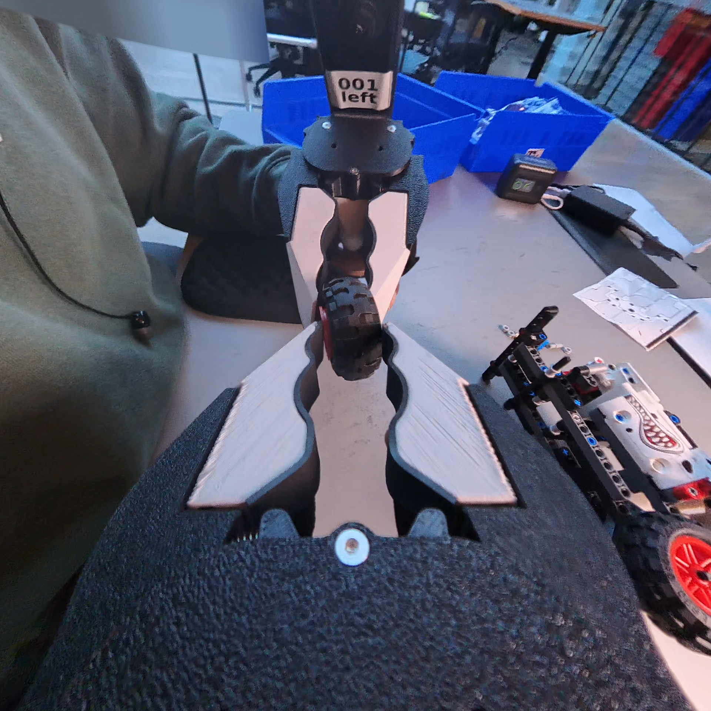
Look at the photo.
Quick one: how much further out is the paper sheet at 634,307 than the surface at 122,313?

0.178 metres

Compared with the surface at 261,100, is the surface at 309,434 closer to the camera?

yes

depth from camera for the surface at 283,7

2.292 metres

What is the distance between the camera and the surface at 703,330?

0.386 metres

